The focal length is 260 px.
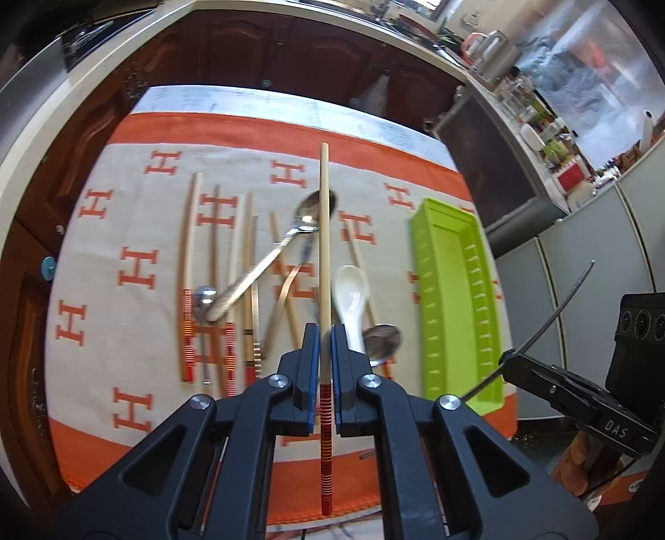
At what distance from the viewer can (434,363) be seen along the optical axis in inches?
10.25

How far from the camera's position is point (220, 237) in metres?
0.260

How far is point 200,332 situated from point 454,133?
111.6 cm

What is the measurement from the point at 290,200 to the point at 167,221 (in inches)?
5.93

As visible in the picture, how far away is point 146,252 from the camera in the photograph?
0.224m

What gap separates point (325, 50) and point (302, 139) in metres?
0.640

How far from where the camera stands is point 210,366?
20.7cm

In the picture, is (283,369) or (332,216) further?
(332,216)

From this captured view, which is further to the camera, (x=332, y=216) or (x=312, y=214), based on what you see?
(x=332, y=216)

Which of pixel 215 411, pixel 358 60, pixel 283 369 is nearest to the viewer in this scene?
pixel 215 411

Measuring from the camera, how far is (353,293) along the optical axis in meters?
0.287

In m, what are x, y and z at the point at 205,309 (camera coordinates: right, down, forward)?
(-0.115, 0.046, 0.223)

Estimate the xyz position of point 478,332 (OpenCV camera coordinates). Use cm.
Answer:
(22.3, 10.3, 31.8)

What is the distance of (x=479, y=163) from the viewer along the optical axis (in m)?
0.779

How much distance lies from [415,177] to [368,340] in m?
0.305

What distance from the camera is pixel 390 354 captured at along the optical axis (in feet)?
0.833

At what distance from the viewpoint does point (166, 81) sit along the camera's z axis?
509 millimetres

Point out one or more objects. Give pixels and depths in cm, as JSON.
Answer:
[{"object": "pale chopstick", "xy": [324, 249], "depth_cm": 15.8}]
